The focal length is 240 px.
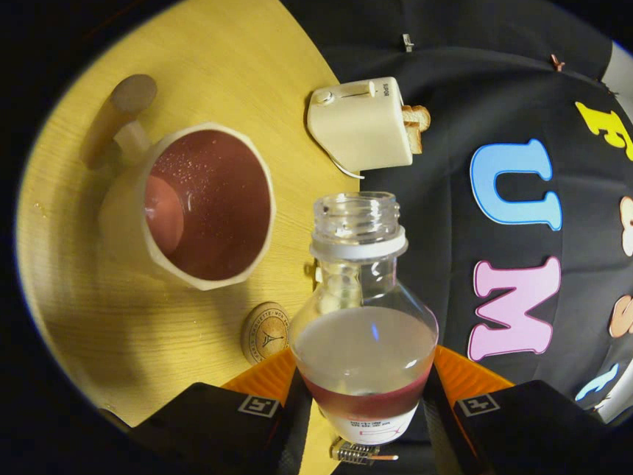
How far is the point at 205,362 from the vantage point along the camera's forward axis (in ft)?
0.546

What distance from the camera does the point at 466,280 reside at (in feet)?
1.792

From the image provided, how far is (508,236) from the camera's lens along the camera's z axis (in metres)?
0.505

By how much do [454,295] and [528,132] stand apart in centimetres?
66.9

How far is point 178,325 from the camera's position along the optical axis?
157mm

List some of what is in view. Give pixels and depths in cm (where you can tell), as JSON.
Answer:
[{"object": "cream toaster", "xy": [360, 124], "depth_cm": 33.3}, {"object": "cream cup", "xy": [188, 208]}, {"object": "wooden table", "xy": [129, 336]}, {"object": "round cork coaster", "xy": [265, 332], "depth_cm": 24.1}, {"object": "clear glass bottle", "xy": [364, 314]}]

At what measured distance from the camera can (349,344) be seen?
8.2 centimetres

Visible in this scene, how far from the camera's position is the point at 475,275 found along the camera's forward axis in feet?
1.761

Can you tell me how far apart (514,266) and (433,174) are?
0.382m

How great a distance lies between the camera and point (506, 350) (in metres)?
0.464

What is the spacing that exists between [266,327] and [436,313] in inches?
20.29

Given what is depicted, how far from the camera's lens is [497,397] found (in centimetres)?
5.0

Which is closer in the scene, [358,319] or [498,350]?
[358,319]

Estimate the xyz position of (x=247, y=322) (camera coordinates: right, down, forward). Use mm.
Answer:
(-74, 96, 226)

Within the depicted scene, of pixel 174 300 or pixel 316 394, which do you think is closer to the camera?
pixel 316 394

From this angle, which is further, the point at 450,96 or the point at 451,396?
the point at 450,96

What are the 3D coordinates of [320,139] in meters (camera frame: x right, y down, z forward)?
(-0.001, -0.192, 0.385)

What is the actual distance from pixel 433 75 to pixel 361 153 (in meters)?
0.663
